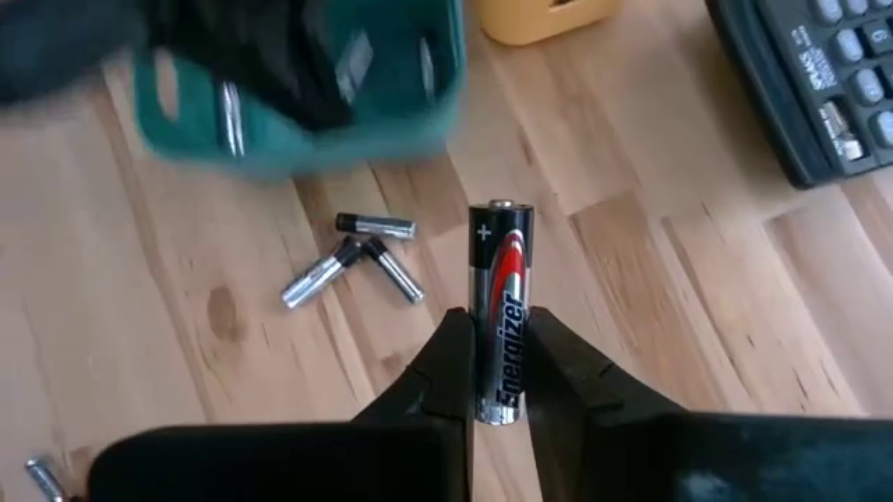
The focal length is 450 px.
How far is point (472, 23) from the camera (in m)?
0.263
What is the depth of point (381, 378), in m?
0.244
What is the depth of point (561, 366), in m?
0.074
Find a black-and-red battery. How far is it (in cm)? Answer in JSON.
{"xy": [501, 329], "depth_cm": 9.4}
